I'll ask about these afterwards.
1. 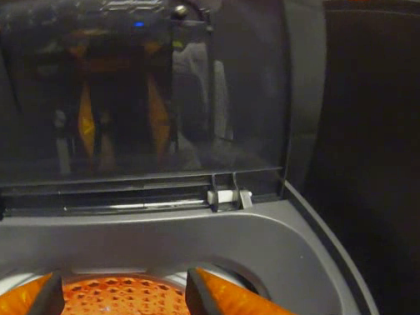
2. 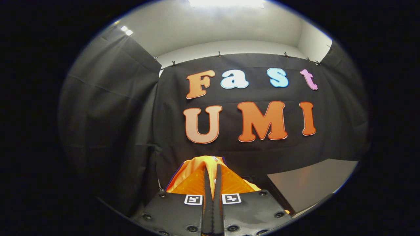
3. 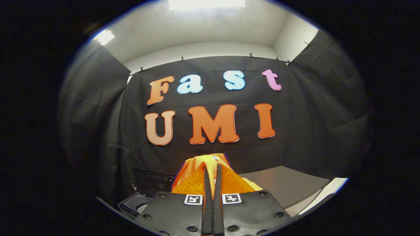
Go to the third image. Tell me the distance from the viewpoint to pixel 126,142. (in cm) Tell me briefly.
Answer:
Roughly 77.3 centimeters from the viewpoint.
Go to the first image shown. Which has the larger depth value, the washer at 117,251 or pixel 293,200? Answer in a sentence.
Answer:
Pixel 293,200, it's more distant.
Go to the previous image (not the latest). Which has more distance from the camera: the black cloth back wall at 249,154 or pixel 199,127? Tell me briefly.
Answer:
Farther: pixel 199,127
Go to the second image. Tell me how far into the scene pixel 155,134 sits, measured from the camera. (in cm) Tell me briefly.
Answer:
Around 83.4 centimeters.
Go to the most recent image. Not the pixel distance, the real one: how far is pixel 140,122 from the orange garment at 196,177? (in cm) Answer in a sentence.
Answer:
My estimate is 104.7 centimeters.
